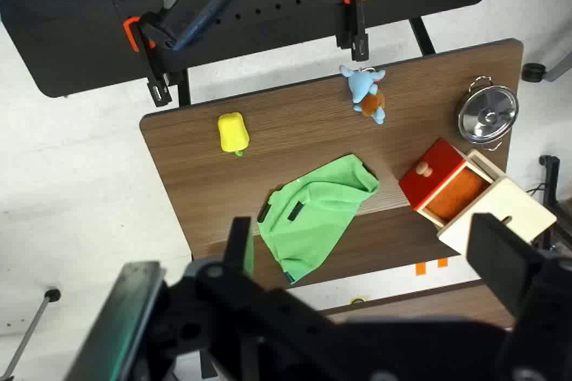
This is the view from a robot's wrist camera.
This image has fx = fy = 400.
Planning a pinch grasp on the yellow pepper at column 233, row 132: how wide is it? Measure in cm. Roughly 4.7 cm.
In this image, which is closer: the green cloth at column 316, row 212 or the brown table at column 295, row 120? It looks like the brown table is nearer.
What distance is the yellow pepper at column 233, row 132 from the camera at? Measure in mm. Estimated at 644 mm.
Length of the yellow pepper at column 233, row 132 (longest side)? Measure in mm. I make the yellow pepper at column 233, row 132 about 70 mm.
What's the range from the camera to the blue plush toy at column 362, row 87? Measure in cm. I'd say 61.3 cm.
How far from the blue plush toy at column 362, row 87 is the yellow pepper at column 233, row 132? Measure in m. Looks like 0.215 m.
